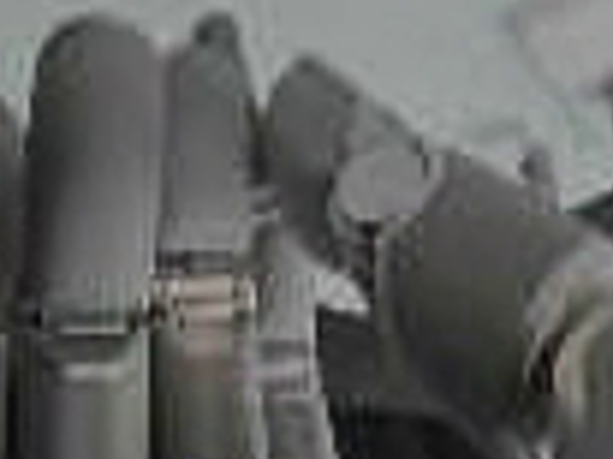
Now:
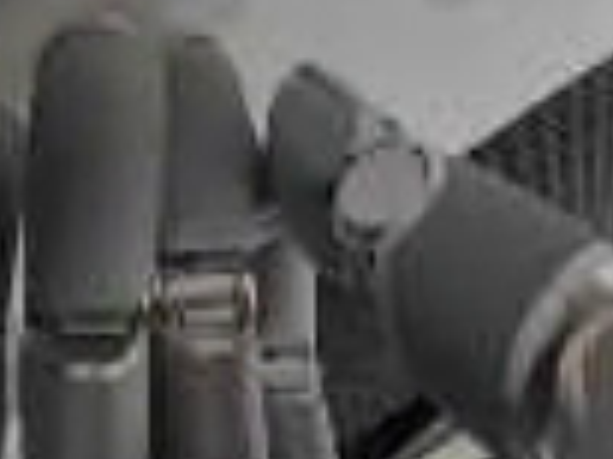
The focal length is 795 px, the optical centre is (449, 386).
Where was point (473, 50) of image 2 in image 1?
out of view
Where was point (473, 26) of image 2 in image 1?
out of view
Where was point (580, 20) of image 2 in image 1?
out of view
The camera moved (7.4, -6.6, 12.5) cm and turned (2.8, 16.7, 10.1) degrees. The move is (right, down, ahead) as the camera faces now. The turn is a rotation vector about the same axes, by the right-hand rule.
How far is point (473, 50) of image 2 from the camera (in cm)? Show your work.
Match in image 1: out of view, so can't triangulate
Estimated depth: about 19.2 cm
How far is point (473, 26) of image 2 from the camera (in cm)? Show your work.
Match in image 1: out of view, so can't triangulate
Estimated depth: about 18.1 cm
